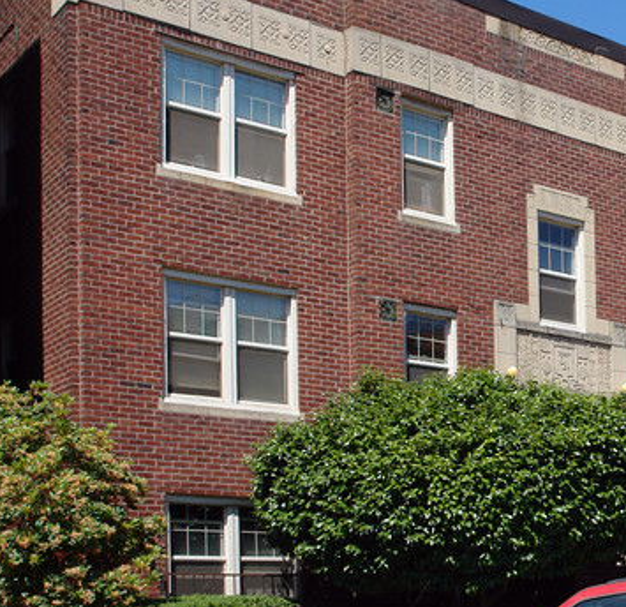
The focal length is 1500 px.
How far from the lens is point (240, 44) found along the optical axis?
18551 mm

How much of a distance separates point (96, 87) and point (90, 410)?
3692 mm

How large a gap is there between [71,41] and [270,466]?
5.36 meters

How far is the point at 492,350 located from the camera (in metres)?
20.5

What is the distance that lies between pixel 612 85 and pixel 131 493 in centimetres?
1161

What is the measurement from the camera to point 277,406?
18.4 metres

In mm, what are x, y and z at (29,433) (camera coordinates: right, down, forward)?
(-2650, 1209, 14218)

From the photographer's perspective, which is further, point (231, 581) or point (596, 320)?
point (596, 320)

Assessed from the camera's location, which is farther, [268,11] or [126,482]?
[268,11]

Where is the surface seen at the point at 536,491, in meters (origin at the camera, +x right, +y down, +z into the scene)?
(2.42, 2.03, 16.12)

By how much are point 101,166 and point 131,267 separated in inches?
47.0

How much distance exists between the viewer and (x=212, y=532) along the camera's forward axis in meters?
17.7

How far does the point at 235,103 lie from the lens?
1856 centimetres

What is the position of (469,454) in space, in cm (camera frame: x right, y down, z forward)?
(170, 163, 1619)

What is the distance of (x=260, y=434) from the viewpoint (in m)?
18.0

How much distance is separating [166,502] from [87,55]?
5170 mm

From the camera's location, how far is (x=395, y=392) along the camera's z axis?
57.4 ft

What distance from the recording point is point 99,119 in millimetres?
17224

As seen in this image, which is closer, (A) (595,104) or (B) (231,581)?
(B) (231,581)

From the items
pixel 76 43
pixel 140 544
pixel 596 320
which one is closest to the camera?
pixel 140 544

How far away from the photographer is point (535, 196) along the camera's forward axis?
2137cm

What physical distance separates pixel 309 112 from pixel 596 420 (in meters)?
5.43

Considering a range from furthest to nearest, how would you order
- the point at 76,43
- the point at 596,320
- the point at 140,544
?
the point at 596,320
the point at 76,43
the point at 140,544
